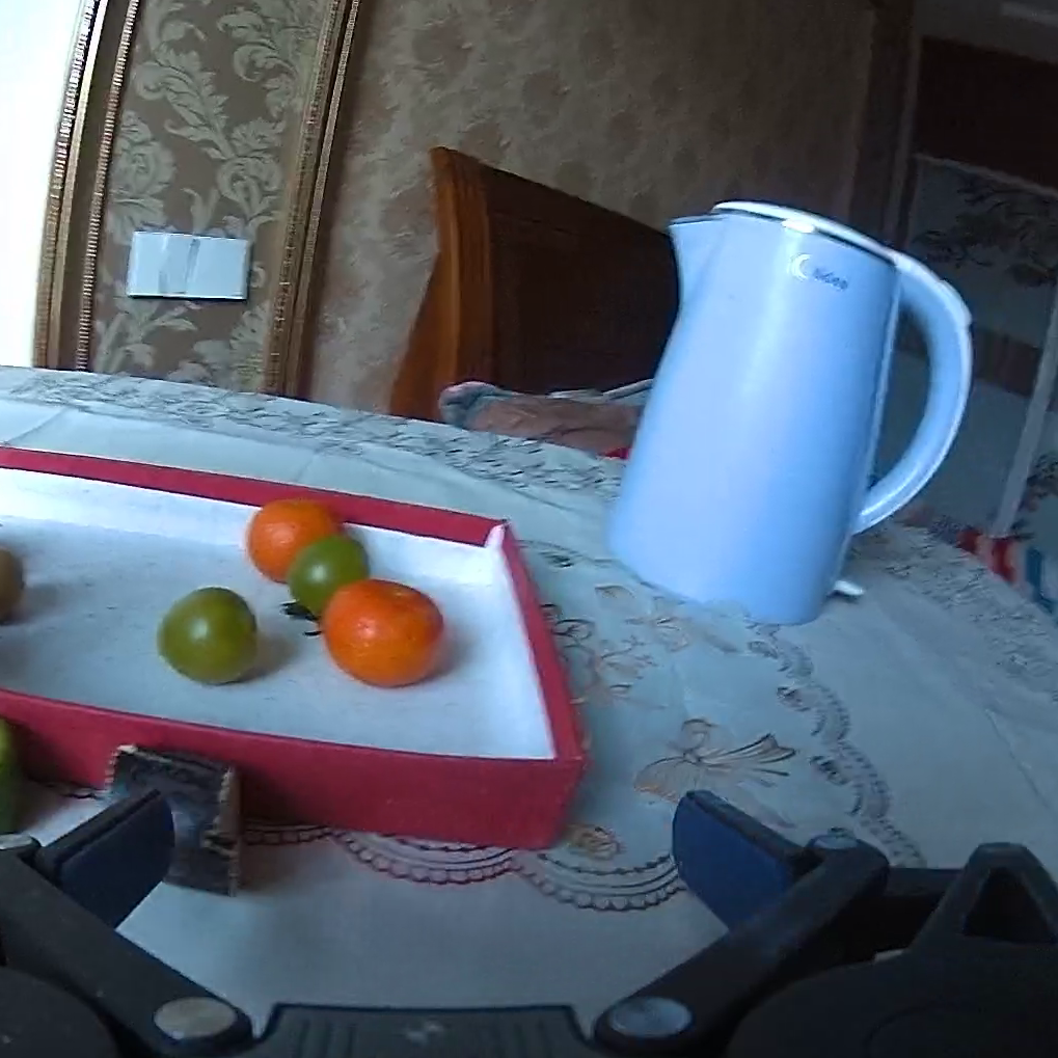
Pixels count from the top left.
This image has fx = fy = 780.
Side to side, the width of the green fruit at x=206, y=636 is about 3 centimetres.
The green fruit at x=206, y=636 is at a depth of 25 centimetres.
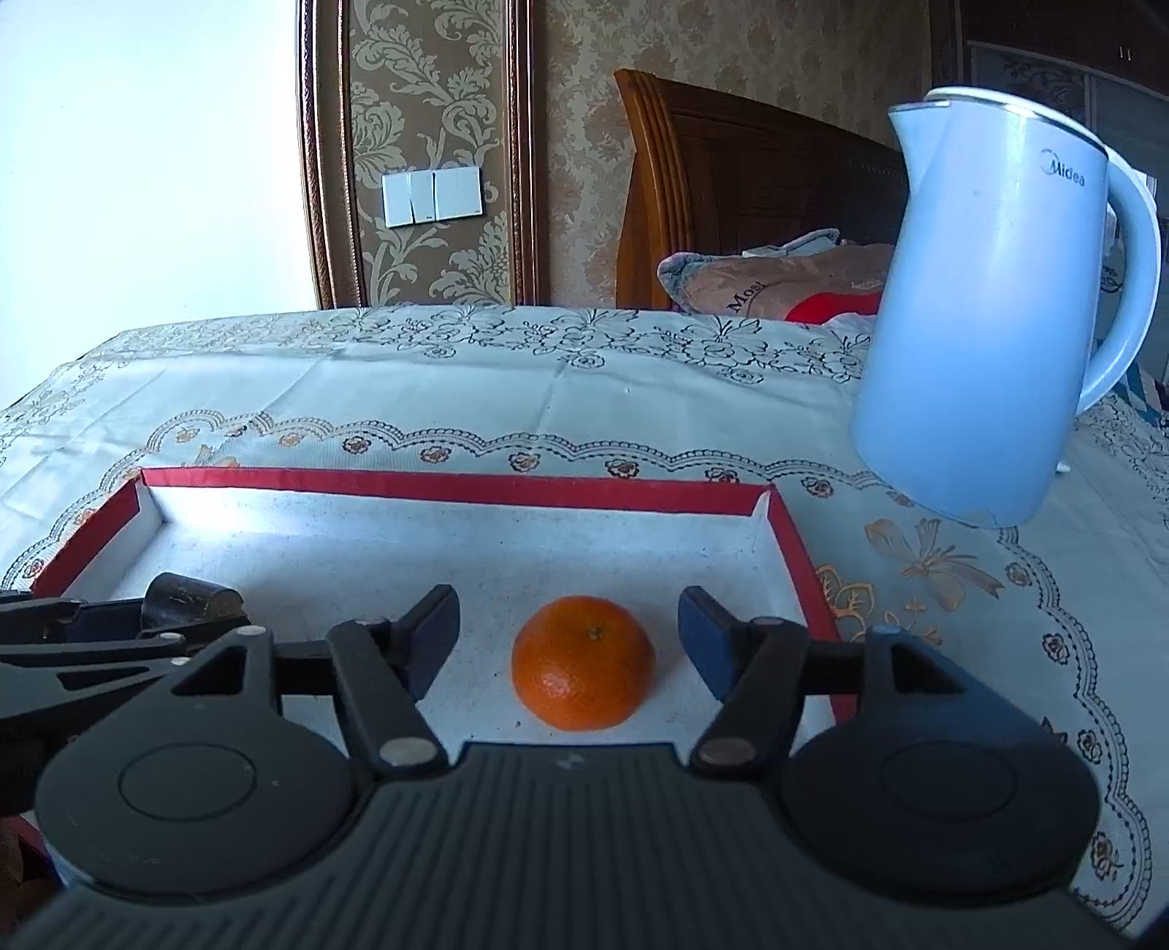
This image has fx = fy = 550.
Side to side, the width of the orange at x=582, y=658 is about 4 centimetres.
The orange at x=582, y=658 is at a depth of 15 centimetres.
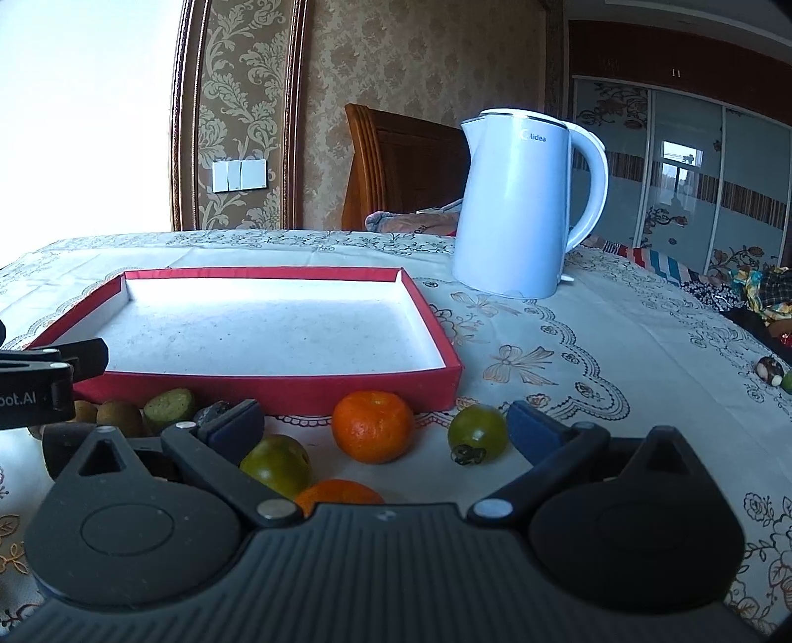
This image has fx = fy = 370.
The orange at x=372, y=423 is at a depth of 18 centimetres.
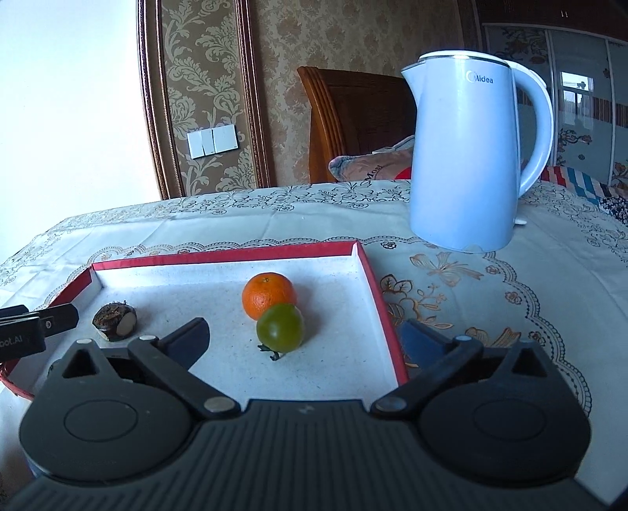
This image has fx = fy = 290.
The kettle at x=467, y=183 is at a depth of 28 centimetres.
